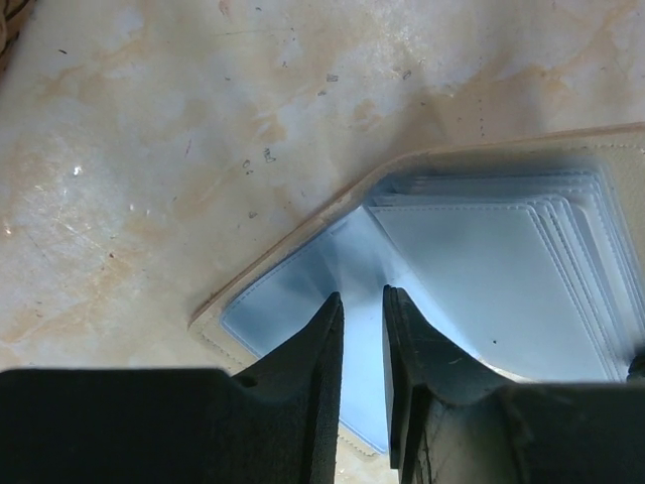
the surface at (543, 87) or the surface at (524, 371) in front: surface at (543, 87)
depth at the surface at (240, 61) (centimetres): 11.6
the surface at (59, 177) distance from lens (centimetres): 12.2
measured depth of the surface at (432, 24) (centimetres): 12.0
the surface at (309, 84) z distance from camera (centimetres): 12.2
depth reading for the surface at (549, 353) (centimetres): 14.0
